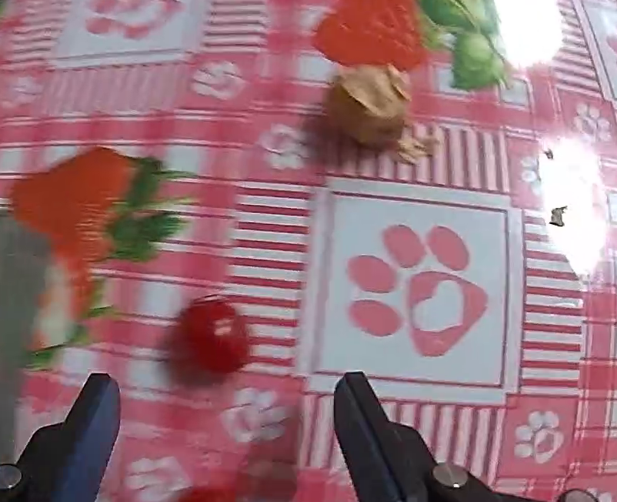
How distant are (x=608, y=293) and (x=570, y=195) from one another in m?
0.040

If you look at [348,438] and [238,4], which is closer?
[348,438]

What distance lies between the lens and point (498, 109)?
6.91 inches

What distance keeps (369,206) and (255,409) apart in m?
0.079

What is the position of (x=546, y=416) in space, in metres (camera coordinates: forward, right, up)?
(0.145, 0.086, -0.056)

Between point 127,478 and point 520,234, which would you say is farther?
point 520,234

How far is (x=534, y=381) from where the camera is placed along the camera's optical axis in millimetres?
149

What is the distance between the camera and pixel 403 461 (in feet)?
0.274

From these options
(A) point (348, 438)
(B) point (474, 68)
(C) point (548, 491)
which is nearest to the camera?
(A) point (348, 438)

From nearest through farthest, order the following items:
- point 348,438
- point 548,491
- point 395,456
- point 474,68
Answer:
point 395,456, point 348,438, point 548,491, point 474,68

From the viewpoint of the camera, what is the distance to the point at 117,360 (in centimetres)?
15.2

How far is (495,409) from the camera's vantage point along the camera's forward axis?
0.147 meters

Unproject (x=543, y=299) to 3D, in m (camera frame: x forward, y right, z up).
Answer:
(0.156, 0.086, -0.017)

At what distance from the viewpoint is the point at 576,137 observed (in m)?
0.173

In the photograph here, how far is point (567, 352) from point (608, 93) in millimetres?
120

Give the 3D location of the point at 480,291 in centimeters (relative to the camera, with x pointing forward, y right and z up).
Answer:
(15.7, 6.0, -1.3)

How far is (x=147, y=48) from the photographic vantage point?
0.187 meters

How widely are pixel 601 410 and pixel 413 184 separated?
0.365 feet

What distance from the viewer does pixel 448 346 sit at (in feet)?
0.500

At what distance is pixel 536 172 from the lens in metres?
0.168

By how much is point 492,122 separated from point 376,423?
131 mm

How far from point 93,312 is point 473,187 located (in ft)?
0.480

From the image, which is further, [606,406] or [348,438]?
[606,406]
